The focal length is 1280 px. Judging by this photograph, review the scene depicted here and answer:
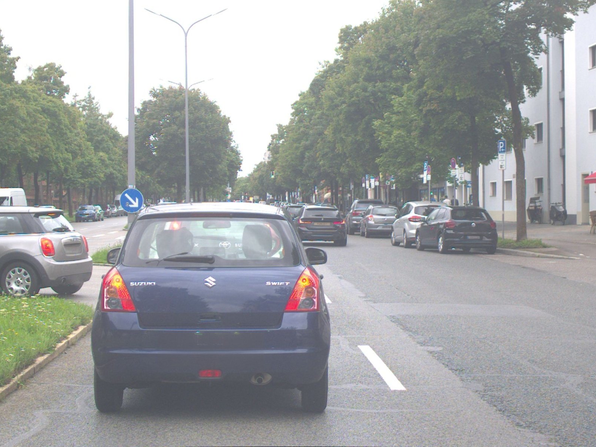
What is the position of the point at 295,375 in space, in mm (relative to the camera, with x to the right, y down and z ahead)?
(-16, 1023, 8635)

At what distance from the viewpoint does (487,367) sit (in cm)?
1190

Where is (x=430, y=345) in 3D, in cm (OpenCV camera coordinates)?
(142, 131, 1378)

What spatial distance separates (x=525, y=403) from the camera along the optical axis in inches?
387

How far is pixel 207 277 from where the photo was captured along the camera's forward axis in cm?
868

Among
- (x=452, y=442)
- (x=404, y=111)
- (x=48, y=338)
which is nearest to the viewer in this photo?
(x=452, y=442)

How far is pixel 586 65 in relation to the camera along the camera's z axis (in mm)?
62666

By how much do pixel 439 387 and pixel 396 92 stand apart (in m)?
53.4

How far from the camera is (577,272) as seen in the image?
29.0 metres

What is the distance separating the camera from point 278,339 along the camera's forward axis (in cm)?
861

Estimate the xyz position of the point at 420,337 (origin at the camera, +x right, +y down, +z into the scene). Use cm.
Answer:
(139, 129, 1459)

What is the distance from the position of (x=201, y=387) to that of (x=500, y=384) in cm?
306

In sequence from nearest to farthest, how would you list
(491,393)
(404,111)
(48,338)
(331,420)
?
(331,420)
(491,393)
(48,338)
(404,111)

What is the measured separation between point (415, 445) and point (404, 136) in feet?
166

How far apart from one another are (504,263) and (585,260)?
2759 millimetres

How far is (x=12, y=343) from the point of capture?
10888 millimetres

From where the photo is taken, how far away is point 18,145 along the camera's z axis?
77400 mm

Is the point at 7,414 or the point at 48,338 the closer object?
the point at 7,414

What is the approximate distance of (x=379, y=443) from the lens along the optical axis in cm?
835

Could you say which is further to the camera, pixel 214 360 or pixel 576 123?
pixel 576 123

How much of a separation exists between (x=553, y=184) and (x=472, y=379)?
58526 mm

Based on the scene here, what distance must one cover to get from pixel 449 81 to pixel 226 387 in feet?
107
